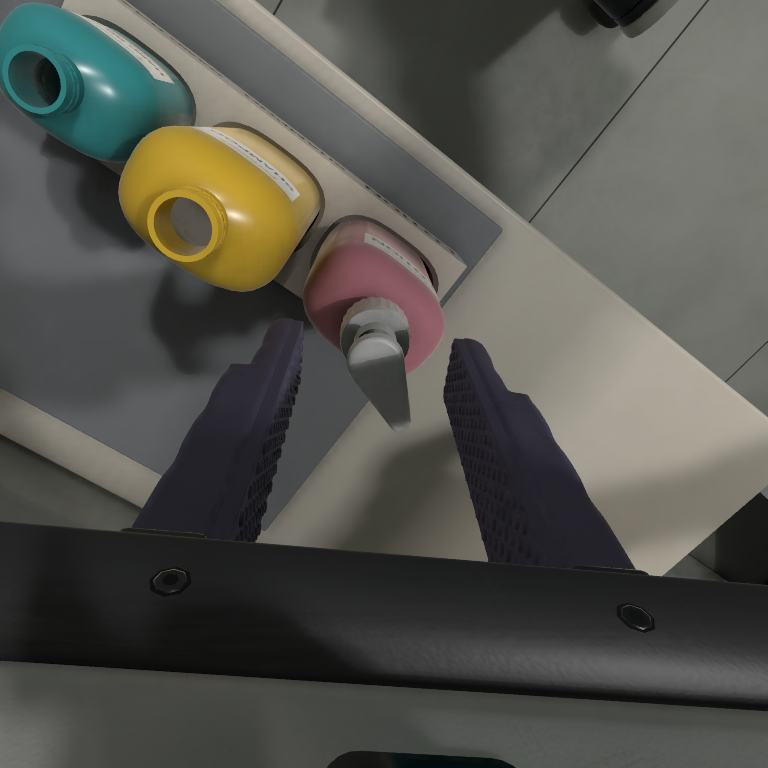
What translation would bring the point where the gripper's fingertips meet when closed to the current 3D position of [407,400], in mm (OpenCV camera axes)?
(12, 15, 4)

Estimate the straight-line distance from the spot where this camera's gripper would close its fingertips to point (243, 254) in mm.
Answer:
63

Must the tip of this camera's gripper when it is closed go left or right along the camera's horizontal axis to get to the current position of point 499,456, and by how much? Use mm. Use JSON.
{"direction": "right", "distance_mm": 30}

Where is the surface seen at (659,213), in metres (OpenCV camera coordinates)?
(0.552, -0.342, 1.150)

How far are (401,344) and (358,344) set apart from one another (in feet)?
0.10

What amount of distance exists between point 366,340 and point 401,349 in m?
0.01

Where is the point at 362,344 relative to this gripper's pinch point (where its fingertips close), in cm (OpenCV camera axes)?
(-0.4, -0.5, -0.5)

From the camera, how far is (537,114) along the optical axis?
1.07m

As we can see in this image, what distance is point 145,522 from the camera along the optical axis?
0.309 ft

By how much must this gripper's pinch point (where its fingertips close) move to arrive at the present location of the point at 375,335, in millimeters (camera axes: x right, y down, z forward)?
(0, -9, -4)

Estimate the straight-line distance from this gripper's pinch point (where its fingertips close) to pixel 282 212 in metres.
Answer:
0.07

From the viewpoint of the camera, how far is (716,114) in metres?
1.08

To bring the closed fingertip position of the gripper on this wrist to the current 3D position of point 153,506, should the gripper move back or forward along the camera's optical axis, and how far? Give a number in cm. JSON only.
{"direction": "back", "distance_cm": 11.0}

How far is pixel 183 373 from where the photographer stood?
15.69 inches

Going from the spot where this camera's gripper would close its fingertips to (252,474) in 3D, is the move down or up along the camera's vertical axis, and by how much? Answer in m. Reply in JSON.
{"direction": "down", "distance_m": 0.026}

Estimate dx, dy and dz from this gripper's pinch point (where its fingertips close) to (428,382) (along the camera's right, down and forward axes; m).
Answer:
(0.035, 0.008, 0.206)

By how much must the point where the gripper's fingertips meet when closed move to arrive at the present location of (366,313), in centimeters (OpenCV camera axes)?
(-0.4, -1.9, 1.5)

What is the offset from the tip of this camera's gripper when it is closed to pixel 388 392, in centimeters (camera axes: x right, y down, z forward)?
(0.5, 1.2, 0.2)

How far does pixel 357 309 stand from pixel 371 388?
37 millimetres

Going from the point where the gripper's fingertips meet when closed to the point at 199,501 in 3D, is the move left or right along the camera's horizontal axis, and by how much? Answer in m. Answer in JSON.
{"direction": "left", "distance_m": 0.029}
